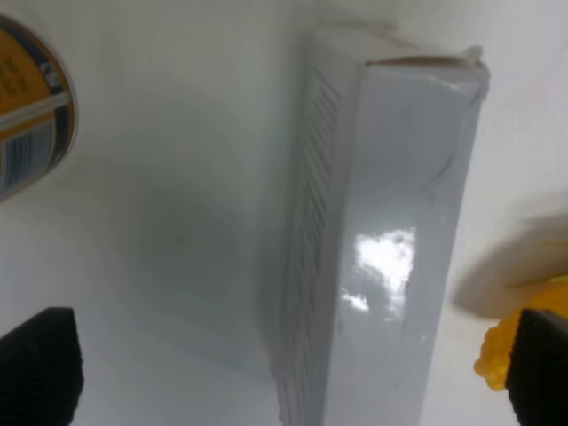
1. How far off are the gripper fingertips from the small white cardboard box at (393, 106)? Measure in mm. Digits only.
57
